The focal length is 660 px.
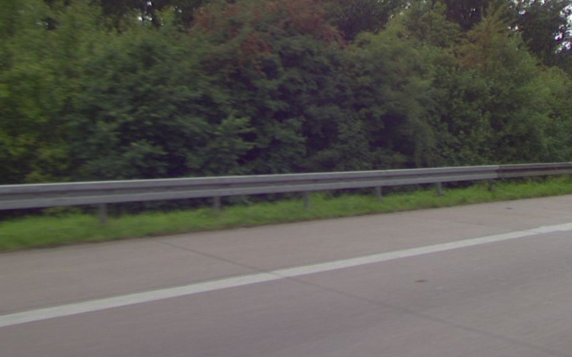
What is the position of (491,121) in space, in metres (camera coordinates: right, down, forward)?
(6.59, -1.75, 20.87)

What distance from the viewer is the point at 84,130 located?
43.4ft

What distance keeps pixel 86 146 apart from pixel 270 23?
19.2 ft

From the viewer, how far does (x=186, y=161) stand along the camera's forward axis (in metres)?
13.6

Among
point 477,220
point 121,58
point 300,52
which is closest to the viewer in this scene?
point 477,220

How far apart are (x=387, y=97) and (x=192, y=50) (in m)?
6.63

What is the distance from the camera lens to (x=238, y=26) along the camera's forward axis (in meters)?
16.8

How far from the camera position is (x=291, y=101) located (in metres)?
17.1

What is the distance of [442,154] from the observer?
853 inches

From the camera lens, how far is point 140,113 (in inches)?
517

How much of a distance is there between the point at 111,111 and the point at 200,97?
8.22 ft

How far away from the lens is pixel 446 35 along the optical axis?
147 ft

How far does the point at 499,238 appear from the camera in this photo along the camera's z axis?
30.7 ft

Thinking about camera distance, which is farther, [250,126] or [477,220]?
[250,126]

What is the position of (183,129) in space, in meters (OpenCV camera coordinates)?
(-2.10, -0.98, 13.50)

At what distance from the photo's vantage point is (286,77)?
52.7ft

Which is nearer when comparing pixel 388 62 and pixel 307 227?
pixel 307 227

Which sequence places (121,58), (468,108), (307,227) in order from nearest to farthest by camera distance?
(307,227), (121,58), (468,108)

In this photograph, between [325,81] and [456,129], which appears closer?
[325,81]

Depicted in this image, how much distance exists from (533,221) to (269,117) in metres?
8.68

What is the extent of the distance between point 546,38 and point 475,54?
160 ft

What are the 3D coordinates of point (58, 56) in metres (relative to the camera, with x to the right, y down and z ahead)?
(-4.81, -2.49, 13.94)

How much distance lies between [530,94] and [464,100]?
8.74ft
